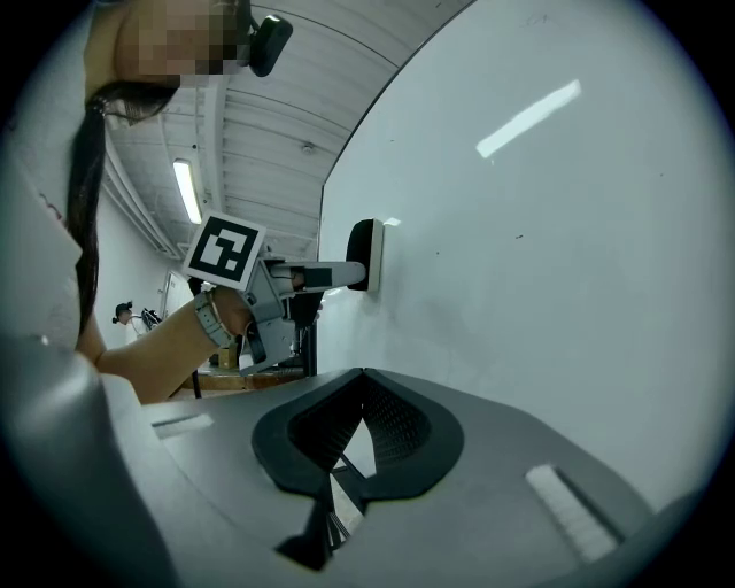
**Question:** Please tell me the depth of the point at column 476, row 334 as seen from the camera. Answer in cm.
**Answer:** Approx. 13 cm.

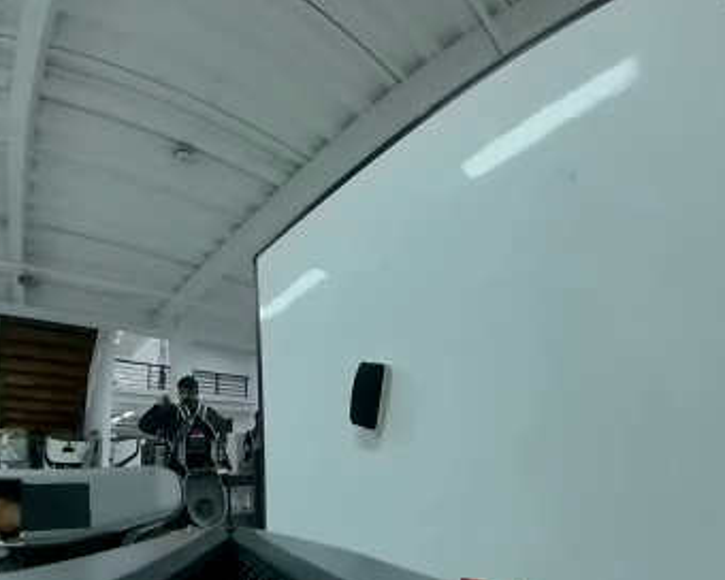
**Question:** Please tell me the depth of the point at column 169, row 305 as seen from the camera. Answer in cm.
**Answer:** Approx. 298 cm.

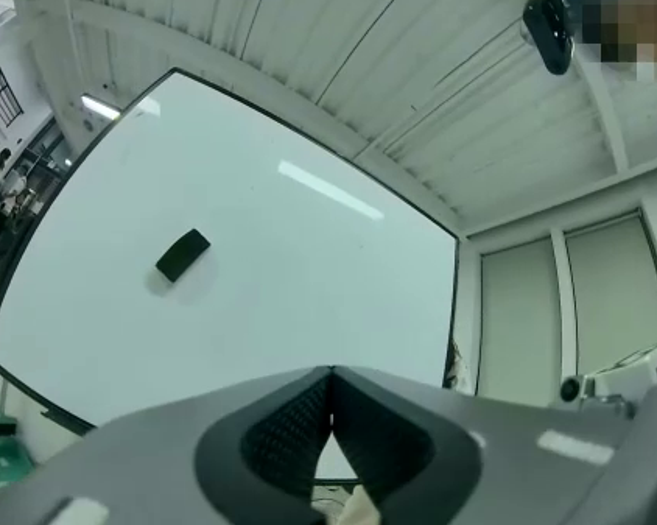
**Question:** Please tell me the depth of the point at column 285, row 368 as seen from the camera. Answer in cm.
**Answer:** Approx. 44 cm.

